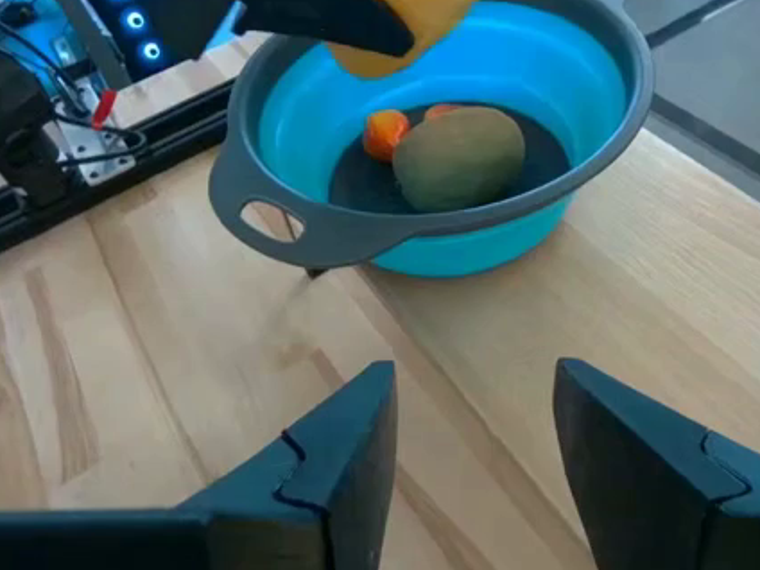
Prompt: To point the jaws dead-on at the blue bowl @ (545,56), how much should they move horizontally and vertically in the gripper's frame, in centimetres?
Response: Slide 5.3 cm to the right and 6.6 cm up.

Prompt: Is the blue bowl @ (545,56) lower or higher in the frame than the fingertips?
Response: The blue bowl @ (545,56) is higher in the frame.

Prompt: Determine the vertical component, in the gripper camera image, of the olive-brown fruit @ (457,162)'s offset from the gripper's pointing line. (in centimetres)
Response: 1.5 cm up relative to the gripper axis.

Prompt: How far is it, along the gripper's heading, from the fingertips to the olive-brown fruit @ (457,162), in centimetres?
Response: Still 19.7 cm.

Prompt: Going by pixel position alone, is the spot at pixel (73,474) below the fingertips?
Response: Yes.

